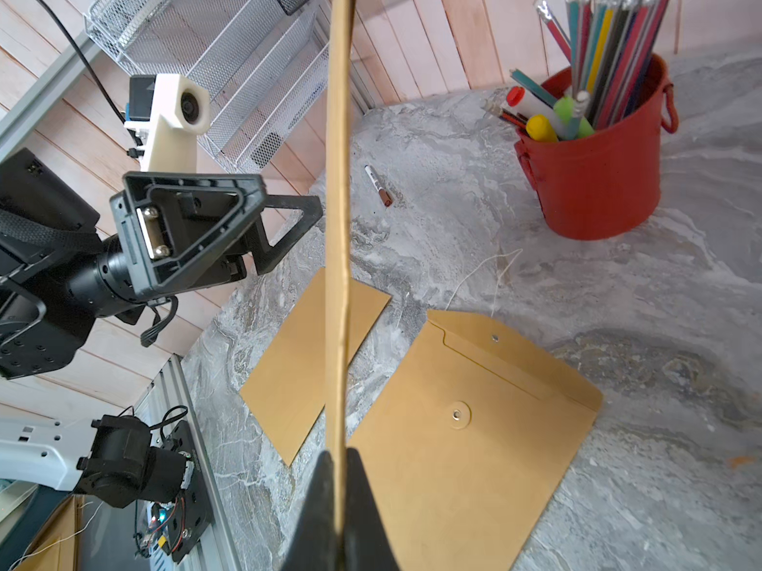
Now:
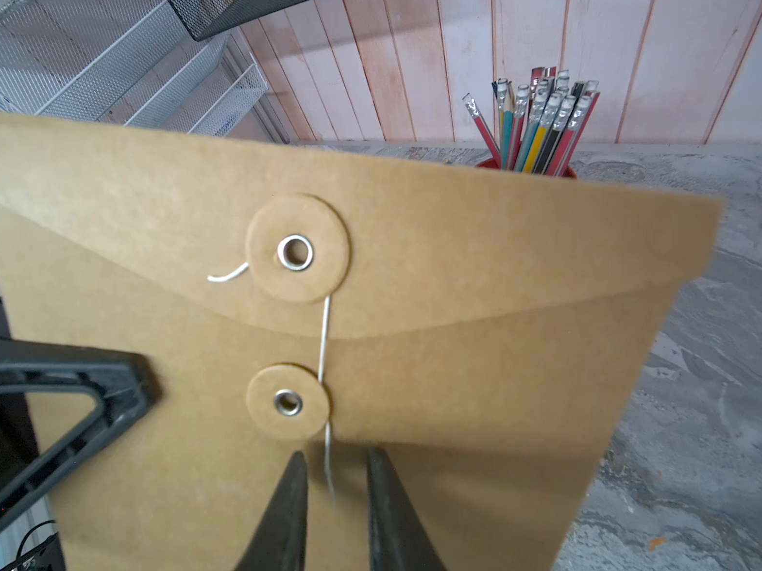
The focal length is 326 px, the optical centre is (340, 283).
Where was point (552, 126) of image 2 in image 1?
[621, 6]
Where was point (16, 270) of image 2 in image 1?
moved
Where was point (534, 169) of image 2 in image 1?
[603, 65]
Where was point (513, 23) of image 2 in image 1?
out of view
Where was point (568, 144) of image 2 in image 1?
[643, 26]
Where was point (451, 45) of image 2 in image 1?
out of view
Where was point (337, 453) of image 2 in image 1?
moved
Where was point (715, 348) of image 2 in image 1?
out of view
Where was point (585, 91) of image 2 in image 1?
out of view
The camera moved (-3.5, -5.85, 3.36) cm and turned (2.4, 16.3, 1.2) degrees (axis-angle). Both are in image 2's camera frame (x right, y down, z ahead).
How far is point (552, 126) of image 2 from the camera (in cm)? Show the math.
Same point in image 1: (621, 6)
Lens distortion: small, but non-square pixels can throw off triangulation
Depth by eye ≈ 23.1 cm
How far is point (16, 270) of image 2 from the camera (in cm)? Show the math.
Same point in image 1: it moved, so can't triangulate
Depth by eye ≈ 8.8 cm
